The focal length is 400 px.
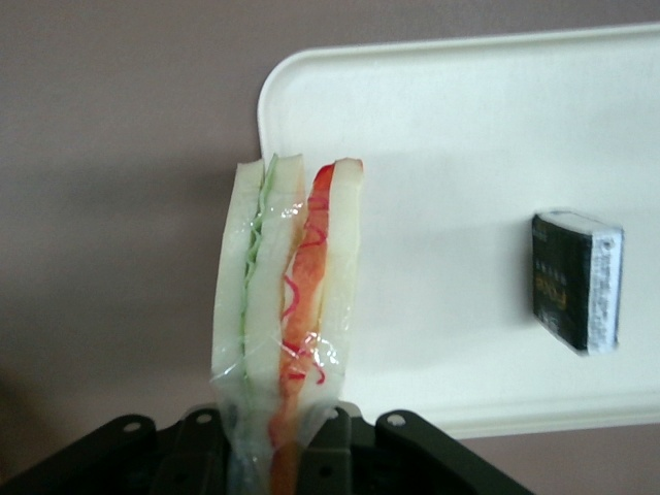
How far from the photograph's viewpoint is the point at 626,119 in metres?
0.244

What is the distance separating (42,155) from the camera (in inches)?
9.61

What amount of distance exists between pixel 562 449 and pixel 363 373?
0.175 m

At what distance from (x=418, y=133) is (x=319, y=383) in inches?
6.78

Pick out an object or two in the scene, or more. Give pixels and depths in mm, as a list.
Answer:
- sandwich (290,299): 135 mm
- cream tray (464,135): 245 mm

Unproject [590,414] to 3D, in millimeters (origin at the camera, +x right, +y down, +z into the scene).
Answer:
(197, 124, 304)

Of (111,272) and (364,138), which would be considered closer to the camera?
(364,138)

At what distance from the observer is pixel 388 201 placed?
0.837 feet

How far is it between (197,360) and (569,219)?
262 mm

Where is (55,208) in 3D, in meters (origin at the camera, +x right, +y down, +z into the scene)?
(-0.177, -0.028, 0.253)

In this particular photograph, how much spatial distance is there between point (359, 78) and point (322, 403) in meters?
0.186

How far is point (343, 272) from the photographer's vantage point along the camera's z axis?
0.467 feet

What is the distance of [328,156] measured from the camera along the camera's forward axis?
24.6 centimetres

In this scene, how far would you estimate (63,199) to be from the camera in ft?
0.827

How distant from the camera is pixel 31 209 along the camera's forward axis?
0.831 ft

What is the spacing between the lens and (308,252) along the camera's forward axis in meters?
0.142

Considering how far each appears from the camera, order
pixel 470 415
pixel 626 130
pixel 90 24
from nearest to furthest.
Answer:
1. pixel 90 24
2. pixel 626 130
3. pixel 470 415

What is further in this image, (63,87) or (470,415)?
(470,415)
